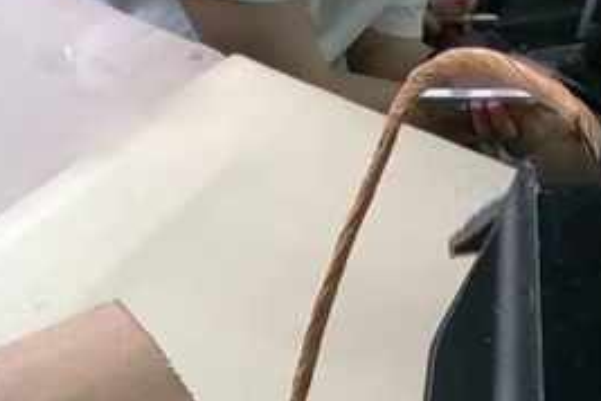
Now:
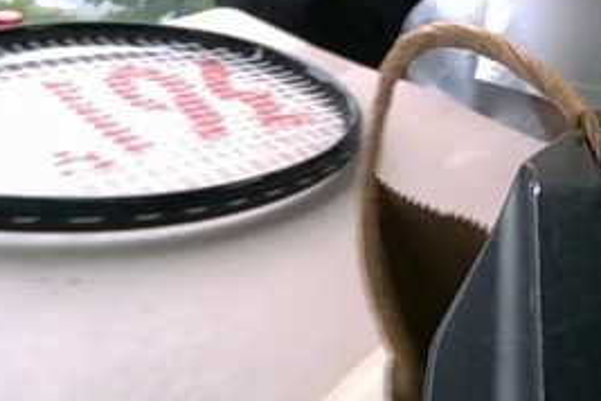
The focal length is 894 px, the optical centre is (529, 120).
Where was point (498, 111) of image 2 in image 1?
[137, 4]
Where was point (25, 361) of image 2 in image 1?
out of view
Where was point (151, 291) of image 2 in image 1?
out of view
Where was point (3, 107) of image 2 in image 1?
out of view
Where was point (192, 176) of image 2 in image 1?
out of view
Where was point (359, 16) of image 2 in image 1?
out of view
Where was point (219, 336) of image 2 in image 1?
out of view
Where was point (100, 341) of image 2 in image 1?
out of view
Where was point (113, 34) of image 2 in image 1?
out of view
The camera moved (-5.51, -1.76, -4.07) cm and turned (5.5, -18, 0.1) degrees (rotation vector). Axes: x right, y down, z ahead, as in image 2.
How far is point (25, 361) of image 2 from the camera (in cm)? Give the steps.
Same point in image 1: out of view, so can't triangulate
Depth: about 36.5 cm
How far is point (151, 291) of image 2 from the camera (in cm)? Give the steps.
Same point in image 1: out of view, so can't triangulate
Depth: about 42.8 cm
